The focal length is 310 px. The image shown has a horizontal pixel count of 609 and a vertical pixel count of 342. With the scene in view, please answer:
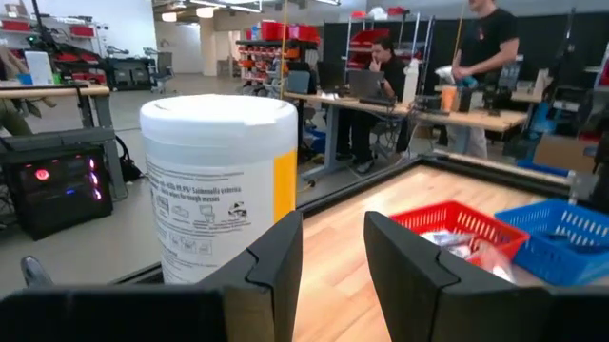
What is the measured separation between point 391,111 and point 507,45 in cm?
91.0

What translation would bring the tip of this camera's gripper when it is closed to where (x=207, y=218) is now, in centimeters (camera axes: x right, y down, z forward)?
(-7.0, 0.8, 7.7)

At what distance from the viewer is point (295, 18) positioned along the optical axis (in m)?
5.137

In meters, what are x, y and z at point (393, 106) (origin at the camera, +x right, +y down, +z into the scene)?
(0.615, -0.477, 2.191)

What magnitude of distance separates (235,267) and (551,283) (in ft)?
1.434

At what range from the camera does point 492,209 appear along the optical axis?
55.3cm

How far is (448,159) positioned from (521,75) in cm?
377.9

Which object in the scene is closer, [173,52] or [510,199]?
[510,199]

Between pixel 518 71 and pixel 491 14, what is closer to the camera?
pixel 491 14

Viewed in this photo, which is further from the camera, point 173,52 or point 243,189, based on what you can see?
point 173,52

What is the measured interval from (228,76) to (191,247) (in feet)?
16.867

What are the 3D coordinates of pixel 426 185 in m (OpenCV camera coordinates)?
(0.252, 0.025, 0.648)

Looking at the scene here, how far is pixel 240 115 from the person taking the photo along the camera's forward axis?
0.176 metres

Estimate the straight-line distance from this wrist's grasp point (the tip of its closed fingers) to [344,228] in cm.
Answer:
36.7

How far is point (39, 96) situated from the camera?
1.893 m

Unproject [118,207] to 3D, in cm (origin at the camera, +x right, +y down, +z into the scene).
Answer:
(-138.2, 24.8, 224.0)

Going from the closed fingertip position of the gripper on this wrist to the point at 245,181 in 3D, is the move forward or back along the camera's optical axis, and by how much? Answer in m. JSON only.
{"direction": "forward", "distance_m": 0.077}

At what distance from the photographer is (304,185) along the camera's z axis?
278.6 cm

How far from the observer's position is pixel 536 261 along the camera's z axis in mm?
369

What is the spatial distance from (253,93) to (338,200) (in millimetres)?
2903

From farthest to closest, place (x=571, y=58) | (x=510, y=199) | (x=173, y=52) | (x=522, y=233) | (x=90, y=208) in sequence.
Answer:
(x=173, y=52) → (x=571, y=58) → (x=90, y=208) → (x=510, y=199) → (x=522, y=233)

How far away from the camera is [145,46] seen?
15.880 ft

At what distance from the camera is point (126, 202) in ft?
7.571

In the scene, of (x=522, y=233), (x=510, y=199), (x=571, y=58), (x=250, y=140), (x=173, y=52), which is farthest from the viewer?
(x=173, y=52)

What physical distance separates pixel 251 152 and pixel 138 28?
18.690ft

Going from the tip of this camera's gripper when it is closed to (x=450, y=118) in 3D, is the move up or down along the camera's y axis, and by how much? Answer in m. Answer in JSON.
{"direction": "up", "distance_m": 0.365}

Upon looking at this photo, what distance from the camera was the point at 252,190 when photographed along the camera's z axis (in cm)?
19.2
